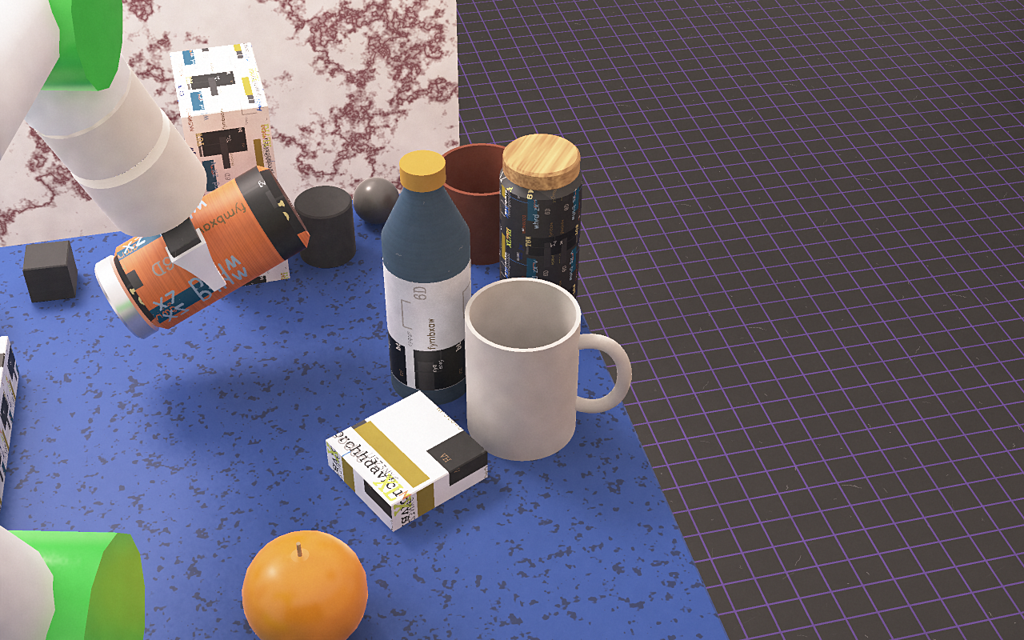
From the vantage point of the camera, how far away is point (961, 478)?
69.39 inches

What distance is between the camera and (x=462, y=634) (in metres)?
0.816

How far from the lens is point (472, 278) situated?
3.562ft

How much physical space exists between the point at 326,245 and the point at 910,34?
1.947 metres

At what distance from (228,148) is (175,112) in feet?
1.585

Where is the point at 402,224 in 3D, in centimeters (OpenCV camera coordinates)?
(-7.2, -6.3, 88.5)

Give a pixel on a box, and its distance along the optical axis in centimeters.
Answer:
(406, 459), 89.3 centimeters

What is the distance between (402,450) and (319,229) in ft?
0.805

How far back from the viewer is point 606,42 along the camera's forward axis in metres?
2.669

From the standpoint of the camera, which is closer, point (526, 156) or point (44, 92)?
point (44, 92)

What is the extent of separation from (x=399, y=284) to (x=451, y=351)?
2.70 inches

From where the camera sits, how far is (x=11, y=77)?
616 millimetres

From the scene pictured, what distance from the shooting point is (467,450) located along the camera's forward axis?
900mm

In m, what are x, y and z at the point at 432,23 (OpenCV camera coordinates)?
(-0.086, -0.320, 1.449)

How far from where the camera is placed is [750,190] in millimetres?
2271

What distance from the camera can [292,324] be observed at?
104.0 cm

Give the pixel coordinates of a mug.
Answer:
(532, 382)

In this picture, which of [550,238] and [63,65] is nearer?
[63,65]
